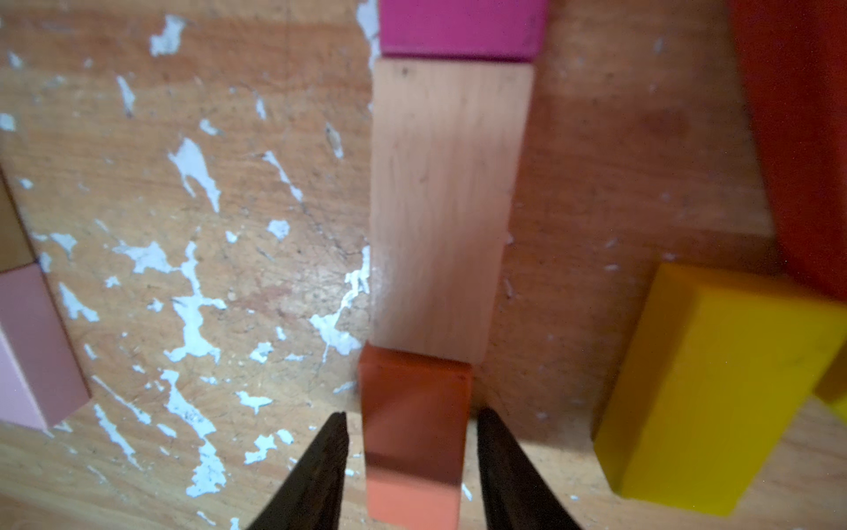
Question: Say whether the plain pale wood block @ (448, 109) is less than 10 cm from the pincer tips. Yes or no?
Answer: Yes

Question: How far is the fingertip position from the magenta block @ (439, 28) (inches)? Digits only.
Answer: 3.9

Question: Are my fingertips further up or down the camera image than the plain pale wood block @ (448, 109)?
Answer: Down

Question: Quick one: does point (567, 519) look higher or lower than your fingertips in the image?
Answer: Lower

